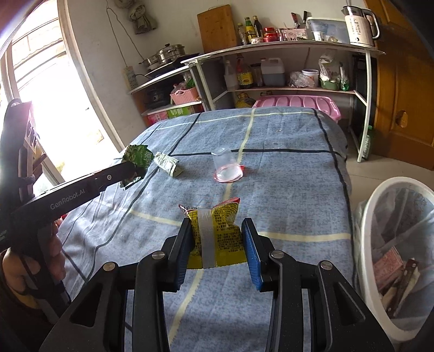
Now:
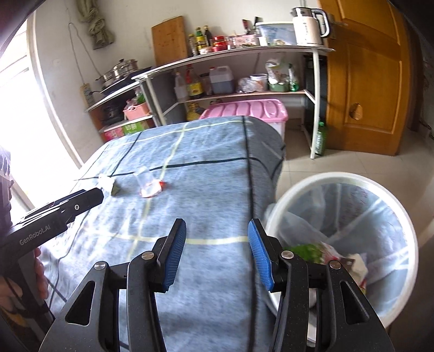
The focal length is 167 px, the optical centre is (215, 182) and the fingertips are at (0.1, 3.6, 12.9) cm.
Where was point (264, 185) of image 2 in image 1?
[349, 181]
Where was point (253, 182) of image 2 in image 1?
[343, 177]
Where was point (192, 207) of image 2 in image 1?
[286, 198]
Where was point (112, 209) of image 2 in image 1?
[175, 193]
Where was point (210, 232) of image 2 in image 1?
[310, 228]
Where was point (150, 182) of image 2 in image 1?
[226, 165]
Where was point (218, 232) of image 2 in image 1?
[319, 227]
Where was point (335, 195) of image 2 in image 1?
[401, 200]
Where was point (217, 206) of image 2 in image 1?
[314, 199]
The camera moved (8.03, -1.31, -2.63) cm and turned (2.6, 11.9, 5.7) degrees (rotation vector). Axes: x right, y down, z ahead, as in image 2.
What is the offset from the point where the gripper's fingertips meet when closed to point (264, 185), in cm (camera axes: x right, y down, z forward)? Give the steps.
In image 1: (349, 181)
Lens distortion: too large to triangulate
Depth ≈ 25.2 cm
Right of the camera = (x − centre x) × depth ÷ focal length = (264 − 215) × 25.2 ÷ 167 = 7.4 cm
Down from the camera = (y − centre y) × depth ÷ focal length = (185 − 182) × 25.2 ÷ 167 = 0.5 cm
Offset = (right, down, depth) − fingertips = (7.4, 0.5, 25.2) − (0.1, 3.6, 12.9) = (7.3, -3.1, 12.3) cm
Between the fingers? no
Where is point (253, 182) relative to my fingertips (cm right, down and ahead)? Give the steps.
In image 1: (343, 177)
Lens distortion: too large to triangulate
Depth ≈ 24.5 cm
Right of the camera ≈ 5.7 cm
Down from the camera ≈ 0.1 cm
Offset = (right, down, depth) − fingertips = (5.7, 0.1, 24.5) − (0.1, 3.6, 12.9) = (5.6, -3.5, 11.6) cm
Between the fingers? no
